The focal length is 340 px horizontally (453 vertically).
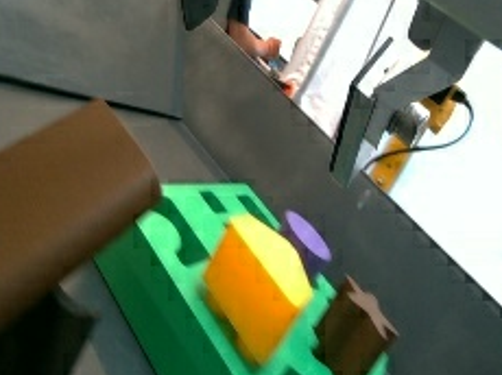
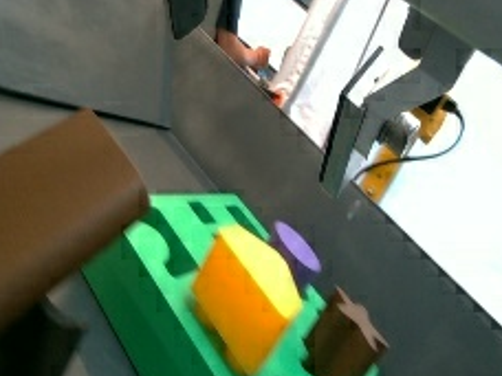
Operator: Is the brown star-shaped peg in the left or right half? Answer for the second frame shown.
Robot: right
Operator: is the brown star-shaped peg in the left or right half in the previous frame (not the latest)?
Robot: right
